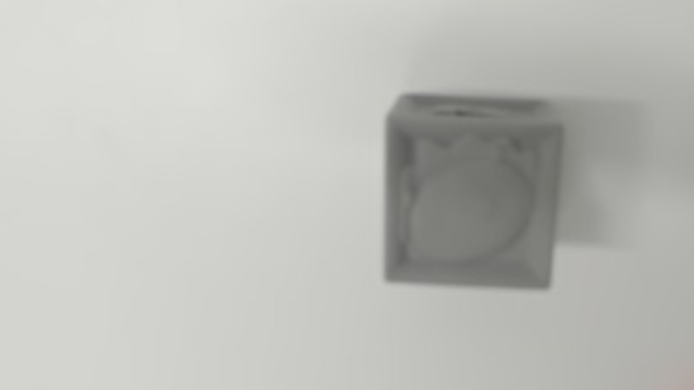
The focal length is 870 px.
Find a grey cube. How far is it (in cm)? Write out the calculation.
Location: (472, 163)
Opposite edges: (387, 186), (556, 195)
Size in the image = √((556 − 387)² + (195 − 186)²) = 169 px
Real size ≈ 5.2 cm
Distance from the camera = focal length × real size / size in the image = 870 × 5.2 / 169 = 26.8 cm
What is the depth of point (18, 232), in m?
0.329
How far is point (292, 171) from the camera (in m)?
0.321
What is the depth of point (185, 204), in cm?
32.5
